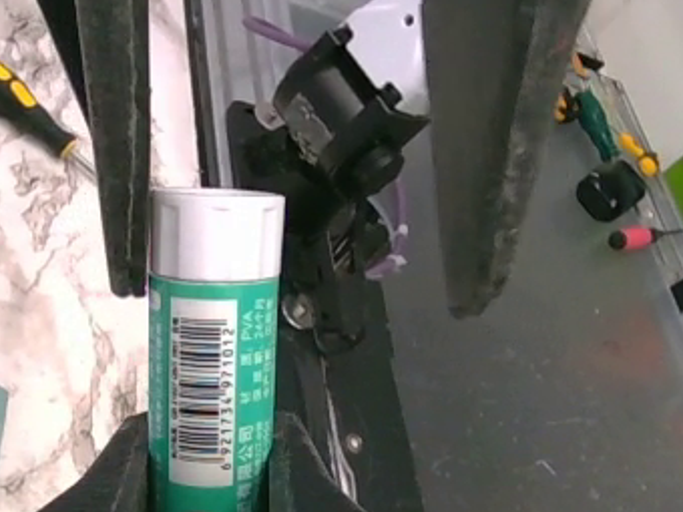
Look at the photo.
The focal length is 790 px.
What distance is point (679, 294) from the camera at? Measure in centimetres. 85.1 cm
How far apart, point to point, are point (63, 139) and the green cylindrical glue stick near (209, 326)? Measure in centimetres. 43.8 cm
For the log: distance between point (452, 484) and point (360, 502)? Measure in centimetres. 8.2 cm
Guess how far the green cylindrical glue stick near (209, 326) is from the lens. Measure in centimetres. 10.8 cm
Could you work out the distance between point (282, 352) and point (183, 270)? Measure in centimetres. 41.7 cm
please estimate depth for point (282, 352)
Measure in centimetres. 52.0 cm
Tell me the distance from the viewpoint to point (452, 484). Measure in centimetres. 53.9 cm
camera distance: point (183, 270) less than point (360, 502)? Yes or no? yes
